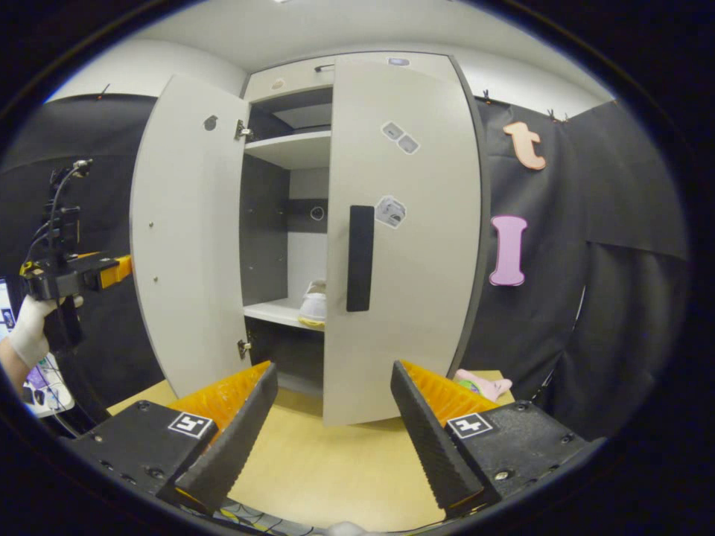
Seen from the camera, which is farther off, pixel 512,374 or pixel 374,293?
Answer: pixel 512,374
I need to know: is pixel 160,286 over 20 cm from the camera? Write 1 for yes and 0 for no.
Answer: 1
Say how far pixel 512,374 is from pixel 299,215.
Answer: about 126.3 cm
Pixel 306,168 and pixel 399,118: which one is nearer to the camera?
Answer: pixel 399,118
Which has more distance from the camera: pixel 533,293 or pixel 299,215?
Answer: pixel 533,293
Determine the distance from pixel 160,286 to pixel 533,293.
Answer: about 122.8 cm
